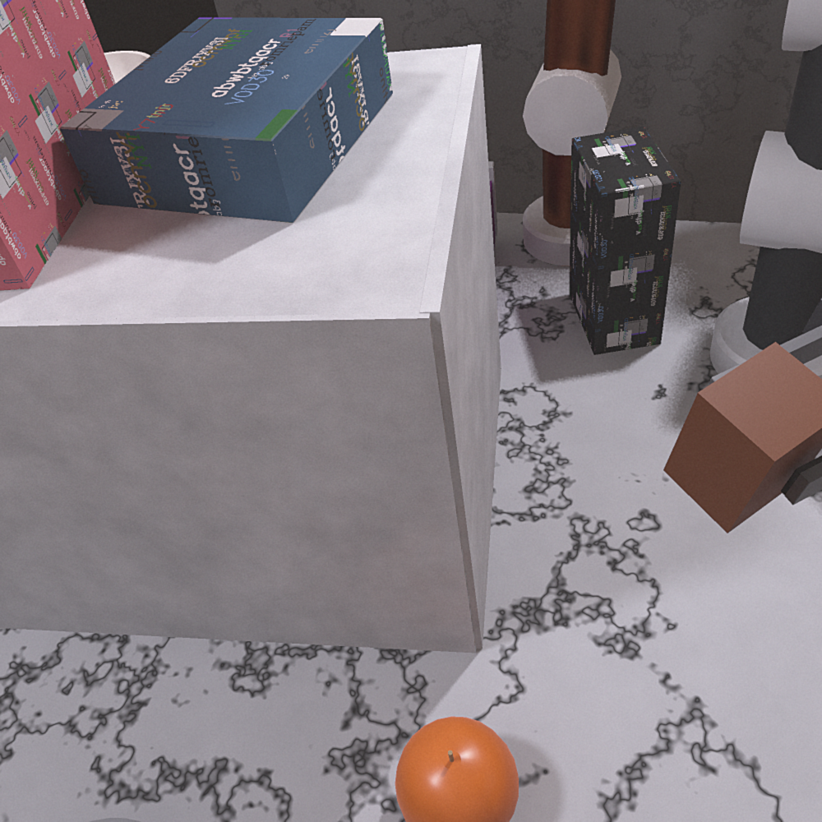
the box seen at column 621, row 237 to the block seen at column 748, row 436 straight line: 404 mm
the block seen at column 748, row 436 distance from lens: 292 mm
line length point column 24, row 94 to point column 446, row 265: 231 mm
